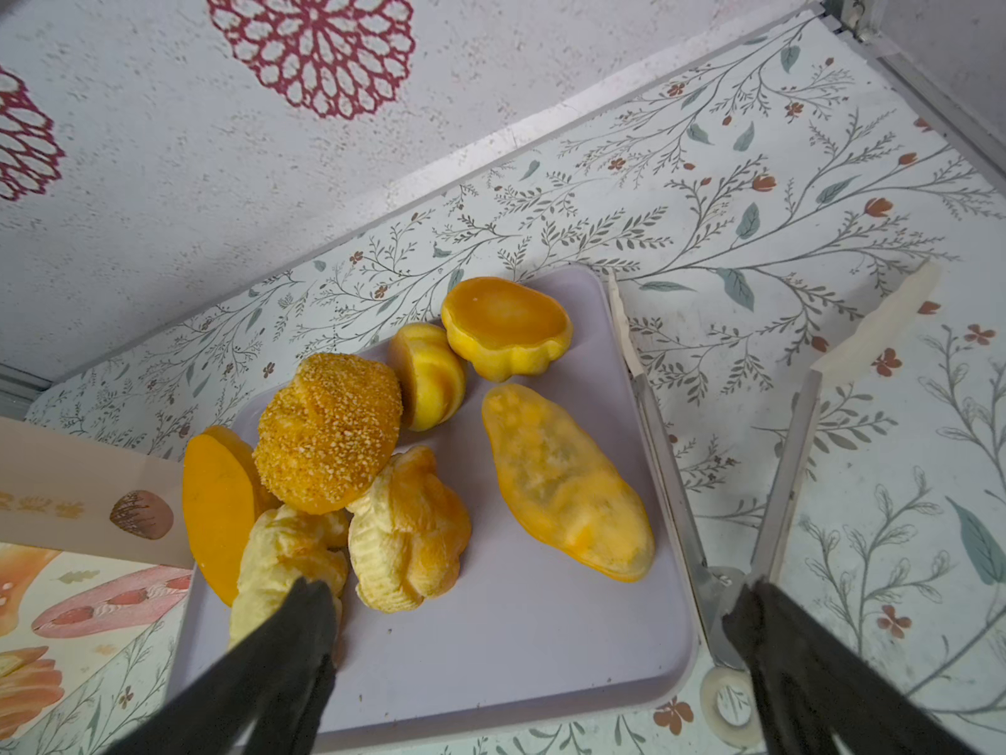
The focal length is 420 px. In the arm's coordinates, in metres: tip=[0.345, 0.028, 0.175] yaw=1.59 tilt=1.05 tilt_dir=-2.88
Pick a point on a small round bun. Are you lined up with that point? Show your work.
Small round bun: at (331, 420)
Going straight down, the gripper lands at: (657, 624)
Gap right in the picture ≈ -0.144 m
Gap up in the picture ≈ 0.092 m
Picture right, in the arm's axes = (cos(yaw), sin(yaw)) = (cos(1.59), sin(1.59)) = (-0.019, 1.000)
Picture up, in the arm's axes = (-sin(yaw), cos(yaw)) = (-1.000, -0.019)
Move = gap right × picture right + gap up × picture up = -0.144 × (-0.019, 1.000) + 0.092 × (-1.000, -0.019) = (-0.089, -0.146) m
Target = tip + move = (0.345, 0.028) + (-0.089, -0.146) = (0.256, -0.118) m
Length of the move = √((-0.089)² + (-0.146)²) = 0.171 m
Lined up (within 0.02 m)? 0.171 ≥ 0.02, so no
